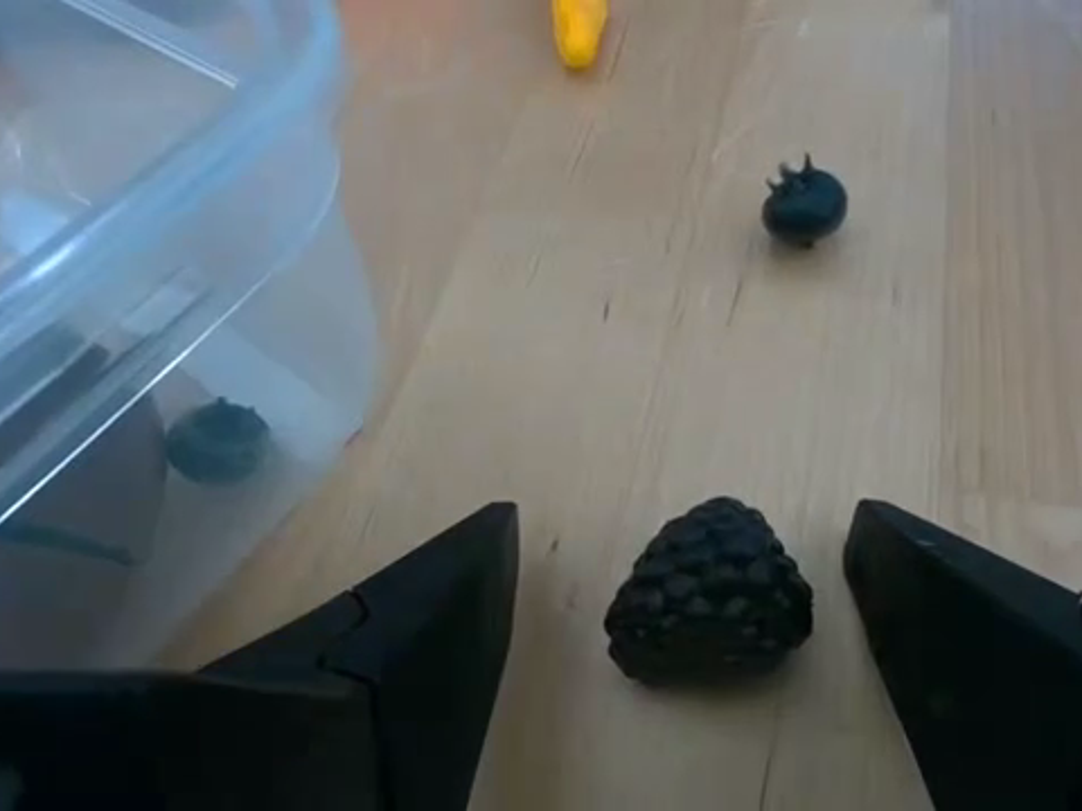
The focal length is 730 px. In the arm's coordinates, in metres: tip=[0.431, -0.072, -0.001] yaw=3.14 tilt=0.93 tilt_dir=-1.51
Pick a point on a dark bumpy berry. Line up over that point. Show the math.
Dark bumpy berry: pixel (711, 591)
Spot straight below the gripper: (671, 540)
Gap right in the picture ≈ 0.004 m
Gap up in the picture ≈ -0.011 m
Picture right, in the arm's axes = (cos(yaw), sin(yaw)) = (cos(3.14), sin(3.14)) = (-1.000, 0.002)
Picture up, in the arm's axes = (-sin(yaw), cos(yaw)) = (-0.002, -1.000)
Move = gap right · picture right + gap up · picture up = 0.004 · (-1.000, 0.002) + (-0.011) · (-0.002, -1.000) = (-0.004, 0.011) m
Goal = tip + move = (0.431, -0.072) + (-0.004, 0.011) = (0.427, -0.061) m
Length of the move = √((-0.004)² + 0.011²) = 0.012 m
Lined up before moving (within 0.02 m)? 0.012 < 0.02, so yes
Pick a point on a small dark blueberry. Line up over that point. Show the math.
Small dark blueberry: pixel (801, 203)
Spot straight below the gripper: (671, 540)
Gap right in the picture ≈ 0.027 m
Gap up in the picture ≈ 0.061 m
Picture right, in the arm's axes = (cos(yaw), sin(yaw)) = (cos(3.14), sin(3.14)) = (-1.000, 0.002)
Picture up, in the arm's axes = (-sin(yaw), cos(yaw)) = (-0.002, -1.000)
Move = gap right · picture right + gap up · picture up = 0.027 · (-1.000, 0.002) + 0.061 · (-0.002, -1.000) = (-0.027, -0.061) m
Goal = tip + move = (0.431, -0.072) + (-0.027, -0.061) = (0.404, -0.133) m
Length of the move = √((-0.027)² + (-0.061)²) = 0.067 m
Lined up before moving (within 0.02 m)? 0.067 ≥ 0.02, so no
